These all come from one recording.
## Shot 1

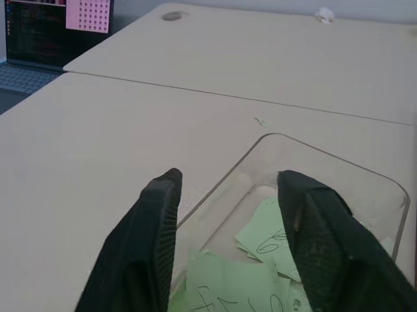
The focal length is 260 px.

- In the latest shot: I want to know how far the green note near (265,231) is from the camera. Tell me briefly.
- The depth is 19.1 centimetres.
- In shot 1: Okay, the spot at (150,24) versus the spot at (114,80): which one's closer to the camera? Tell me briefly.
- The nearer one is the spot at (114,80).
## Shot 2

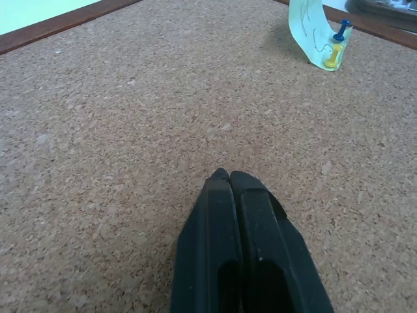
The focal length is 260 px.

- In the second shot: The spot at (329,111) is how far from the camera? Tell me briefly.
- The spot at (329,111) sits about 13.6 centimetres away.
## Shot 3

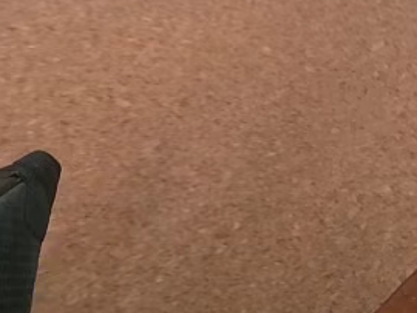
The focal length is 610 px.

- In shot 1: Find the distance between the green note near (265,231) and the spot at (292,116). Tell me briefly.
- They're about 16.9 centimetres apart.
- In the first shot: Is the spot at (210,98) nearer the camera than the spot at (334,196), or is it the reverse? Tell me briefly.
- I'd say the spot at (334,196).
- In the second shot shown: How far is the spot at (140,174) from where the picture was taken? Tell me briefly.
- Maybe 10.6 centimetres.
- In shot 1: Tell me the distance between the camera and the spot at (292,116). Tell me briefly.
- Close to 31.0 centimetres.
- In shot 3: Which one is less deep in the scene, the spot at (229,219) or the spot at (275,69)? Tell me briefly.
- It's the spot at (229,219).
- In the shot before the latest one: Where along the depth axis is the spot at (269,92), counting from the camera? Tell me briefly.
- 14.3 centimetres or so.
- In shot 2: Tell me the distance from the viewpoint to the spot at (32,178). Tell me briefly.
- Roughly 10.3 centimetres.
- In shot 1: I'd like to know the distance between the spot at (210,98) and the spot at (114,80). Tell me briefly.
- 15.0 centimetres
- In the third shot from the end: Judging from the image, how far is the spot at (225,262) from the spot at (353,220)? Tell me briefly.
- 12.8 centimetres
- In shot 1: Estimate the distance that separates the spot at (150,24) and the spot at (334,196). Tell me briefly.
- Approximately 59.1 centimetres.
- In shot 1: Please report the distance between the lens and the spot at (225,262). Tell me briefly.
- Maybe 17.6 centimetres.
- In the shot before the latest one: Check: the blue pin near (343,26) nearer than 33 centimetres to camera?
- Yes.
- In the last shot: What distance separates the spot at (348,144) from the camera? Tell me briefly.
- Roughly 21.3 centimetres from the viewpoint.
